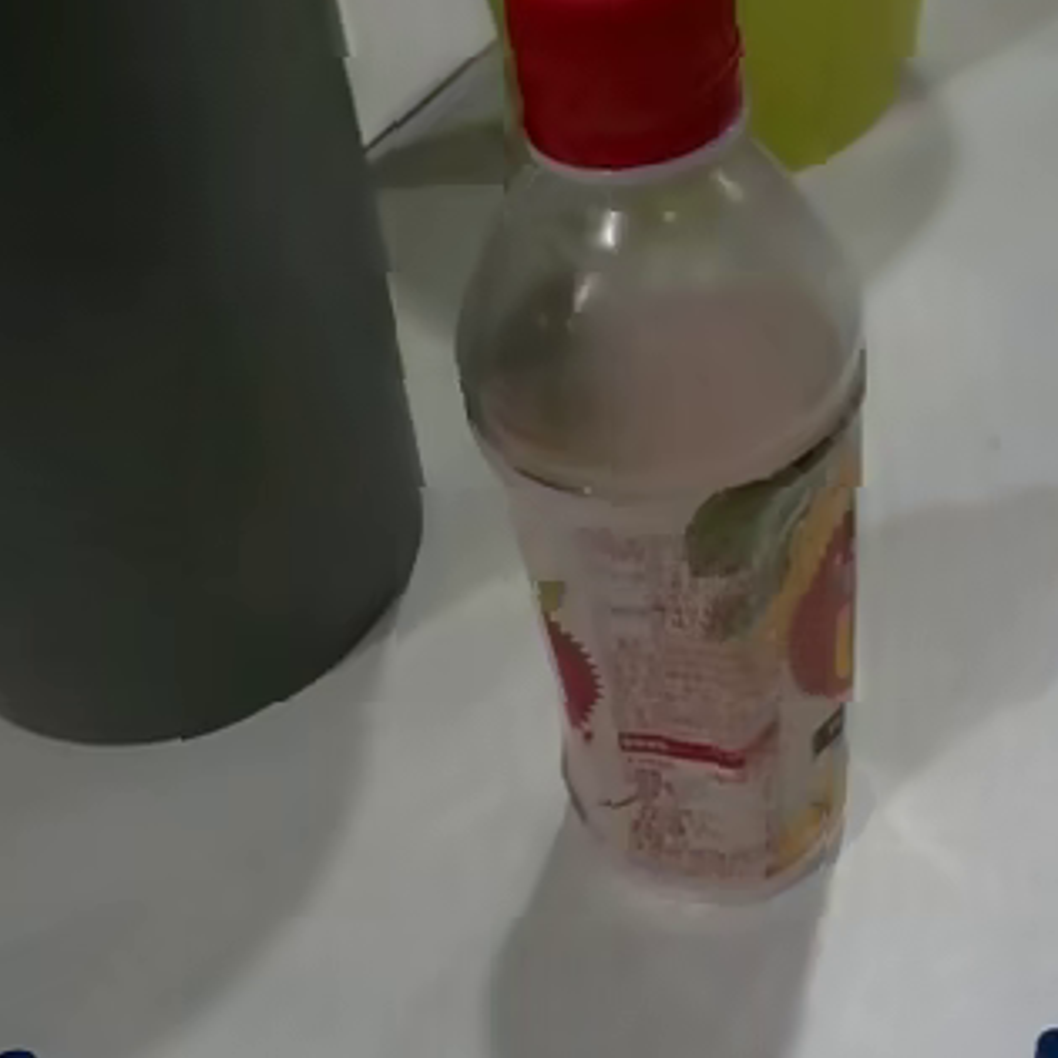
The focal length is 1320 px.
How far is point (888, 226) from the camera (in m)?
0.456
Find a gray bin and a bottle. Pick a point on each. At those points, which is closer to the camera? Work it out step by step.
Gray bin: at (55, 297), depth ≈ 24.9 cm
Bottle: at (663, 434), depth ≈ 19.9 cm
Compare the depths: 19.9 < 24.9
Closer: bottle
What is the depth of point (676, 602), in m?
0.226
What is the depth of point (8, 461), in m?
0.276
